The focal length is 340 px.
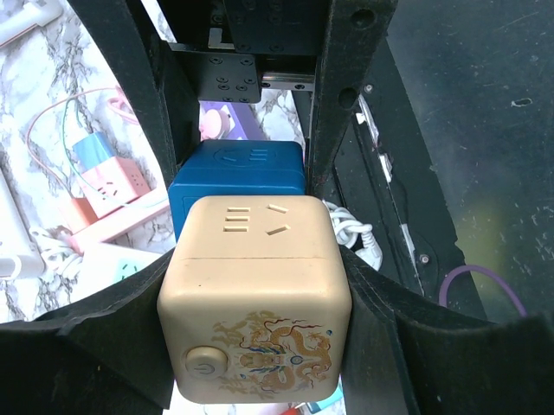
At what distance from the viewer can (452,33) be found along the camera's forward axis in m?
0.469

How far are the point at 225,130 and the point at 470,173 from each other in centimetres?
32.2

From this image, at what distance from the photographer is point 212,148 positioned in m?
0.173

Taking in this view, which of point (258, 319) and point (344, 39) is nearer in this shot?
point (258, 319)

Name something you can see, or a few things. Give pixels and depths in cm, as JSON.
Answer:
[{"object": "tan cube", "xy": [255, 320], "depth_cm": 9.5}, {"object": "blue cube", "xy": [238, 169], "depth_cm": 15.4}]

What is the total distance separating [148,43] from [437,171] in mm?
405

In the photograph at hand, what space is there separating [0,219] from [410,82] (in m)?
0.611

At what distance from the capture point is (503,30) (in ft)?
1.512

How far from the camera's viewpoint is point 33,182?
512mm

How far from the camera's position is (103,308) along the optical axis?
0.081m

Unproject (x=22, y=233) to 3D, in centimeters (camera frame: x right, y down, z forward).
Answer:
(-36.9, 3.1, 48.3)

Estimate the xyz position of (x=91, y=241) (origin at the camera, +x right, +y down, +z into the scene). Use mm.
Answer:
(-245, 39, 438)

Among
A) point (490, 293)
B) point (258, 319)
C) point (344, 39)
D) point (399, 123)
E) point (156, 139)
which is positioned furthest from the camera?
point (399, 123)

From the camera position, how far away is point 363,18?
113 mm

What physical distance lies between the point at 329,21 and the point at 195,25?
0.073m

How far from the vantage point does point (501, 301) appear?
1.334 feet

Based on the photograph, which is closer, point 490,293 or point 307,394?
point 307,394

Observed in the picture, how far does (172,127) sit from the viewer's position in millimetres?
156
